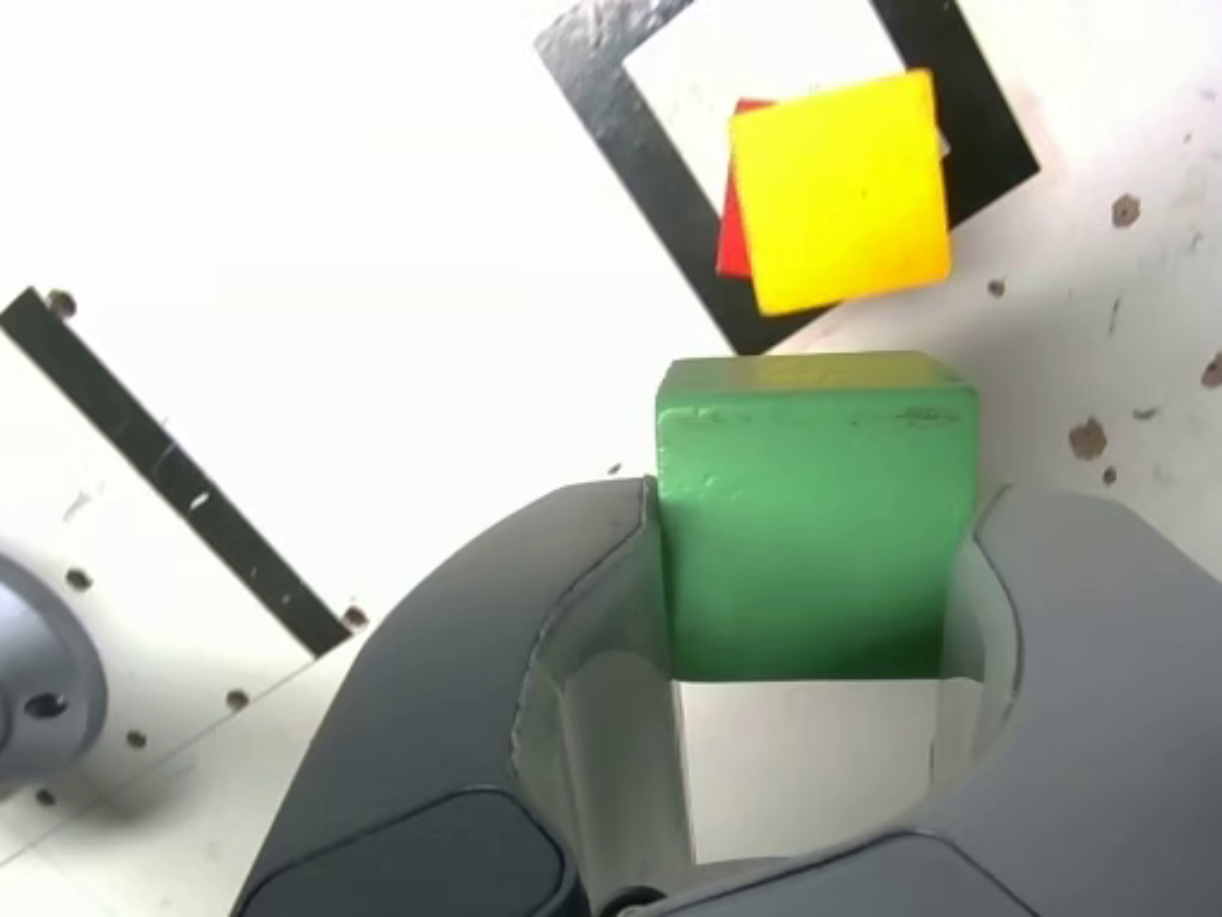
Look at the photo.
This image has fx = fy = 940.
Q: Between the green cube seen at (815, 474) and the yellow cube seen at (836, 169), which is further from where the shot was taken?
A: The yellow cube lies farther out.
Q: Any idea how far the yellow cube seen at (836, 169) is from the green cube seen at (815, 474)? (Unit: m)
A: Approximately 0.140 m.
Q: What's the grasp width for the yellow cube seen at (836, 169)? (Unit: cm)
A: I'd say 4.6 cm.
